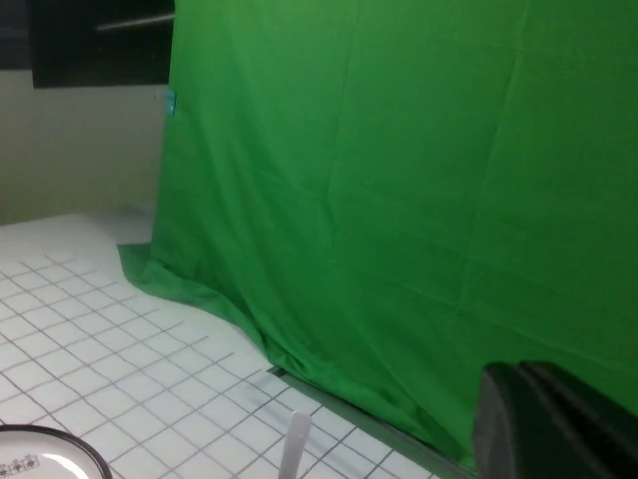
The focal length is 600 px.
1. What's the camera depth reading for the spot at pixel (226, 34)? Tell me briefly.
Roughly 0.800 metres from the viewpoint.
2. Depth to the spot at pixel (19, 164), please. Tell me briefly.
1.675 metres, roughly.
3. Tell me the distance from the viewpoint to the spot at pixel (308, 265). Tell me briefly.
It's about 0.765 metres away.
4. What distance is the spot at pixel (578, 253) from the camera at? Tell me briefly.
Estimated at 0.575 metres.
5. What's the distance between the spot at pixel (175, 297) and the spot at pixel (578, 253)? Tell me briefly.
0.543 metres or so.
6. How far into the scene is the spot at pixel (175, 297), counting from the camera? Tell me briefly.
The camera is 0.869 metres from the spot at pixel (175, 297).
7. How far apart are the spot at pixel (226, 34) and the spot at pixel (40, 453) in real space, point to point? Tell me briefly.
roughly 0.548 metres
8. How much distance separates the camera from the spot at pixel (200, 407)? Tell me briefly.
0.672 metres, roughly.
